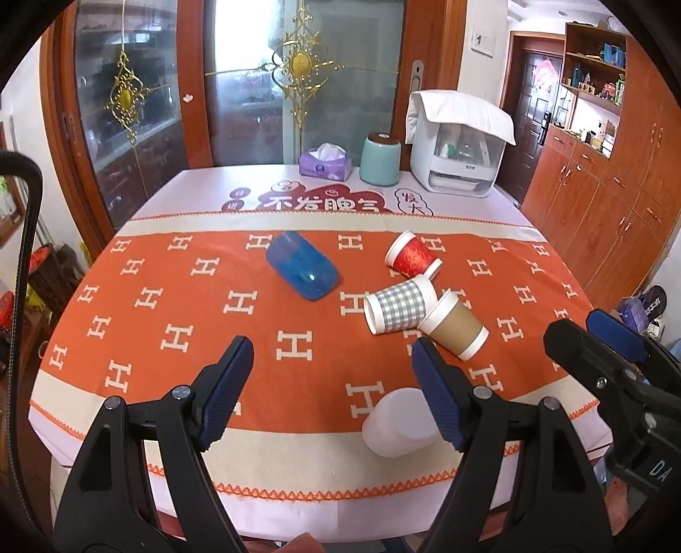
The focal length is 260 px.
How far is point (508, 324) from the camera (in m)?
0.372
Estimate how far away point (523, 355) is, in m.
0.326
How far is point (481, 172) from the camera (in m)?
0.648
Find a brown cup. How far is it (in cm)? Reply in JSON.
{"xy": [450, 323], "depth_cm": 30.6}
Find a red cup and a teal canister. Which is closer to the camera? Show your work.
Red cup: at (407, 256), depth ≈ 40.7 cm
Teal canister: at (379, 167), depth ≈ 67.3 cm
Comparison: 40.7 < 67.3
Closer: red cup
